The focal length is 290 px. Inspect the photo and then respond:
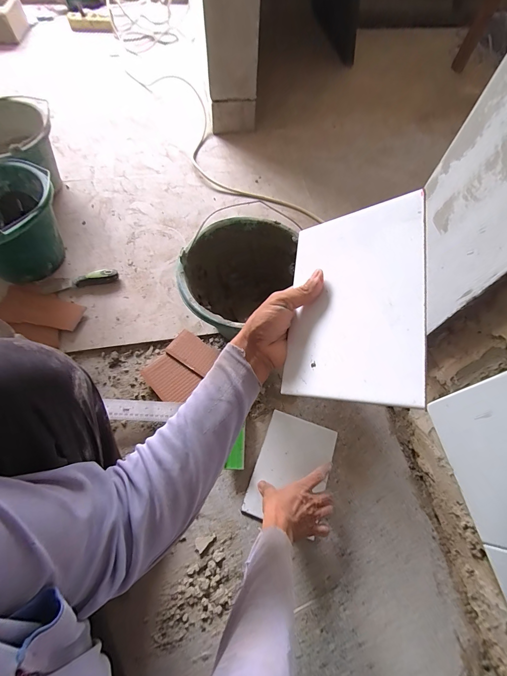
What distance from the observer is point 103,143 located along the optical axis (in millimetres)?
995

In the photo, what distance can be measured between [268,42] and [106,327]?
1045 mm

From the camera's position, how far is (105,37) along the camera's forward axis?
129.9 cm

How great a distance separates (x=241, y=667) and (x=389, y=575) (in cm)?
37.0

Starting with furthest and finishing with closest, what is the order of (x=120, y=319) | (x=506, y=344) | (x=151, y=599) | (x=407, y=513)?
1. (x=120, y=319)
2. (x=407, y=513)
3. (x=151, y=599)
4. (x=506, y=344)

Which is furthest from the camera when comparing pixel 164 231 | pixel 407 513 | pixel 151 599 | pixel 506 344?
pixel 164 231

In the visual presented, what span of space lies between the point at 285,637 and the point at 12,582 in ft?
0.834

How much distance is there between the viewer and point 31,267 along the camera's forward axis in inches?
26.26

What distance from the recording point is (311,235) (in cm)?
34.9

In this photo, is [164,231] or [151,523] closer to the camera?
[151,523]

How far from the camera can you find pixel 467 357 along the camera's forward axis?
418 millimetres

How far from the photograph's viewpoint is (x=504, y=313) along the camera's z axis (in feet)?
1.163

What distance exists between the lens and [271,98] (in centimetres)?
102.7

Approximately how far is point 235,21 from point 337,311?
1071mm

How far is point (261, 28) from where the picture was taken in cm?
90.8

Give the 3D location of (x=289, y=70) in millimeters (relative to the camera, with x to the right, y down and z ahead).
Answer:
(128, -957, 1043)

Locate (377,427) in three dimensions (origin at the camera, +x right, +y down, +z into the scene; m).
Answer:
(0.262, 0.188, 0.616)

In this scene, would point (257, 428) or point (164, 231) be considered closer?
point (257, 428)

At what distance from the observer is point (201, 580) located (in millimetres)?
496

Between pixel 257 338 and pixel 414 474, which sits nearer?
pixel 257 338

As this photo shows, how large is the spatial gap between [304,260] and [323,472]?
378mm

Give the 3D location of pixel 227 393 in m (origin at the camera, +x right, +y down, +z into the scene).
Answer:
(-0.028, 0.060, 0.317)

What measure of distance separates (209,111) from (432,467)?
128.8 centimetres
